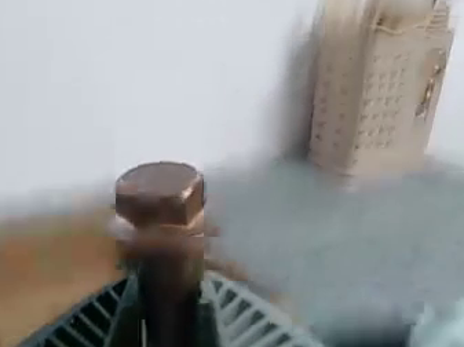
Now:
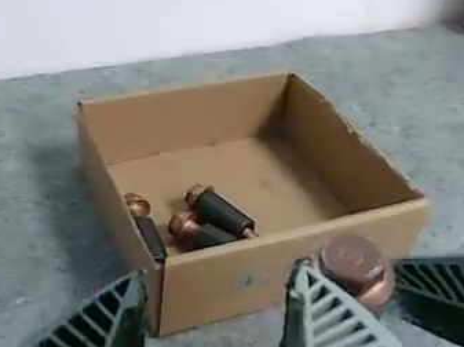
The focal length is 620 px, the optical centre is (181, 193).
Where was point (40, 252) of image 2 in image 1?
out of view
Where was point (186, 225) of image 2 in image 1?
out of view
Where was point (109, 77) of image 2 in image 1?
out of view
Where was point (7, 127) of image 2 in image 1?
out of view
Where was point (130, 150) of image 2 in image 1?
out of view
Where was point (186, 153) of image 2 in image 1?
[37, 297]
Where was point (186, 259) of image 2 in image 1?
out of view
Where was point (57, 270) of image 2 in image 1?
out of view
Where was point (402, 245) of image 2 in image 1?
out of view
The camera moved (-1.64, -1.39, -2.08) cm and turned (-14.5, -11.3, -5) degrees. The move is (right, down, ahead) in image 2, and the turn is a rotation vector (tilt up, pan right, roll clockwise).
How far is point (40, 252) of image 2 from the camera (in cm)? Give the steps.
In image 1: out of view, so can't triangulate
Depth ≈ 35.2 cm
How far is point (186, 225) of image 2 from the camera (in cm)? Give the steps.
In image 1: out of view, so can't triangulate
Depth ≈ 35.3 cm
